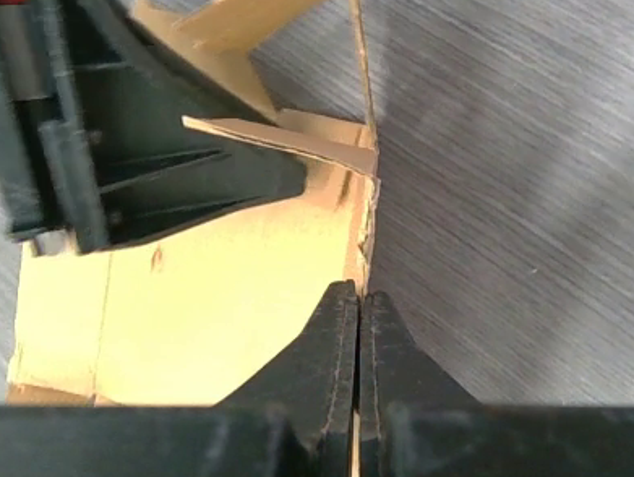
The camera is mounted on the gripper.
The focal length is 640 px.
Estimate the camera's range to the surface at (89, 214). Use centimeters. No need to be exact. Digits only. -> 21
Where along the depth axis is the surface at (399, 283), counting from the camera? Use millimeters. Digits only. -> 270
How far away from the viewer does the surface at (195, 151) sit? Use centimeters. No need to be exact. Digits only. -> 22
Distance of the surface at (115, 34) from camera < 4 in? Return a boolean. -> false
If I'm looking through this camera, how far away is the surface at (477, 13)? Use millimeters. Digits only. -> 244
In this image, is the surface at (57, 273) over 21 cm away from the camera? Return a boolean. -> true
